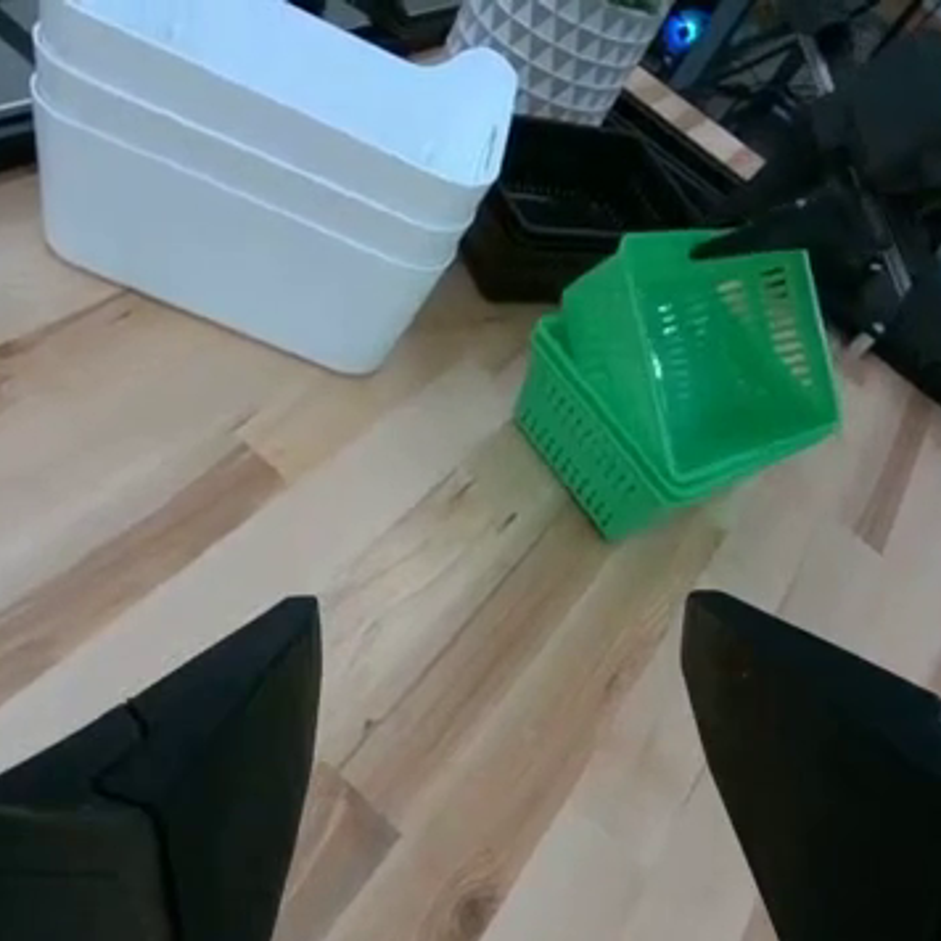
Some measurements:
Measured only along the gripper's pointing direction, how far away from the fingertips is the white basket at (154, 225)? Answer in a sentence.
The forward distance from the fingertips along the gripper's pointing direction to the white basket at (154, 225) is 30.2 centimetres.
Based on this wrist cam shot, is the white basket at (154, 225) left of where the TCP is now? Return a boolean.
True
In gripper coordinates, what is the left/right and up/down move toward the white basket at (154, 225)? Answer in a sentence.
The alignment correction needed for the white basket at (154, 225) in gripper coordinates is 13.2 centimetres left and 3.4 centimetres up.
